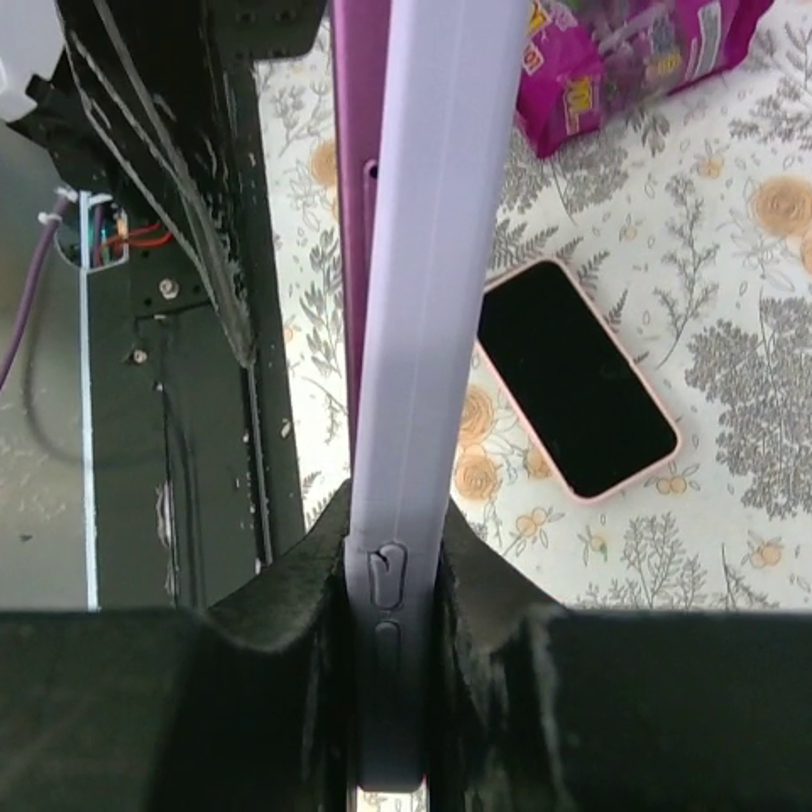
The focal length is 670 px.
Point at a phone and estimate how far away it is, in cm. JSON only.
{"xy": [599, 423], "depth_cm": 39.2}
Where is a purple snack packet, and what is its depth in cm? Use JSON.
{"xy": [603, 58], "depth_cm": 38.6}
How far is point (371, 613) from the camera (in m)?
0.089
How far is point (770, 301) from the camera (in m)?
0.397
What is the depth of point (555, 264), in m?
0.422
